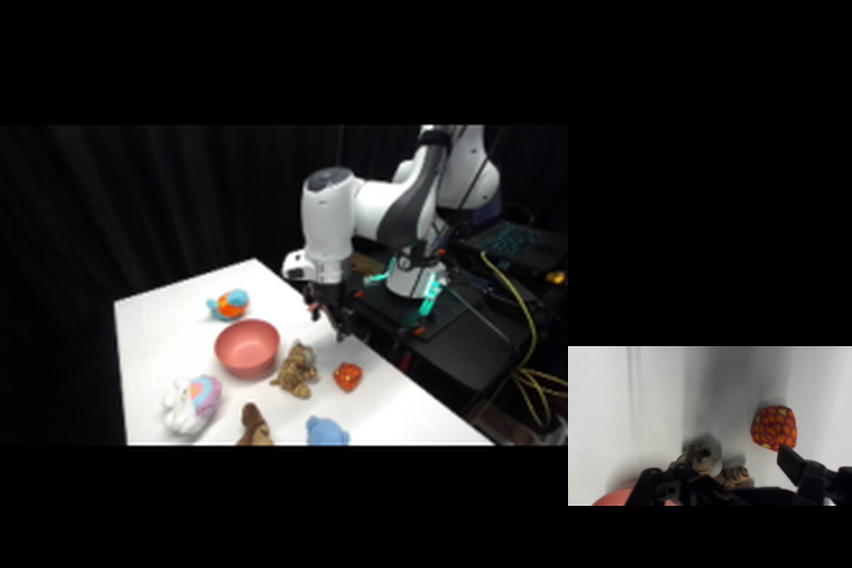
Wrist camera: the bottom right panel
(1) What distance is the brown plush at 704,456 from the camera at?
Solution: 22.7 centimetres
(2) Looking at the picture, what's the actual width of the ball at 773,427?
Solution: 6.4 centimetres
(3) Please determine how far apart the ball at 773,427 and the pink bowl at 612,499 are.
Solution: 28.4 centimetres
